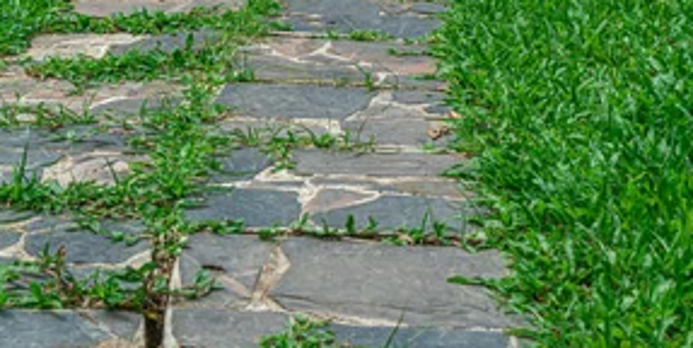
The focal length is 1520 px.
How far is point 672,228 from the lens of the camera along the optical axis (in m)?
2.80

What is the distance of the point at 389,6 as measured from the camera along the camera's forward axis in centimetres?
504

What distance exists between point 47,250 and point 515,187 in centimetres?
100

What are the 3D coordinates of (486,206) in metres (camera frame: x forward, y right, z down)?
(3.17, 0.29, 0.07)

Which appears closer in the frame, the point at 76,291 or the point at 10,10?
the point at 76,291

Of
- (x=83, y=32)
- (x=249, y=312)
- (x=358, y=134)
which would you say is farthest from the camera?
(x=83, y=32)

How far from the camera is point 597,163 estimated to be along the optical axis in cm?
315

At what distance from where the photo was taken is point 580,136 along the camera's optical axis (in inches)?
134

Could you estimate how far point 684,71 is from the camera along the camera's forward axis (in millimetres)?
3780

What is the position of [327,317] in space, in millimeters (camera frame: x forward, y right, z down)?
(2614, -33, 246)

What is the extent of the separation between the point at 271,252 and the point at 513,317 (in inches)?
20.4

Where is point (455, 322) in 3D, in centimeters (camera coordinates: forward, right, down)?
(262, 19, 25)

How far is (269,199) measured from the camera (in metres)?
3.18

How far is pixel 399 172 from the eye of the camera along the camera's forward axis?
133 inches

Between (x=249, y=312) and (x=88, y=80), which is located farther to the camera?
(x=88, y=80)

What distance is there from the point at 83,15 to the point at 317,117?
1277 mm

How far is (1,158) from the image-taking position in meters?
3.40

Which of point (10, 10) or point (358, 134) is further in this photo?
point (10, 10)

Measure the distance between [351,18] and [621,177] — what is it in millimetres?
1894

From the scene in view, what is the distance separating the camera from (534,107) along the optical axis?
12.1 feet

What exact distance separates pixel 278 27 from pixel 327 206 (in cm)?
160

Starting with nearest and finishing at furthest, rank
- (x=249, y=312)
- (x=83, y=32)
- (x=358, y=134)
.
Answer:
(x=249, y=312)
(x=358, y=134)
(x=83, y=32)

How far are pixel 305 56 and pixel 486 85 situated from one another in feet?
2.16
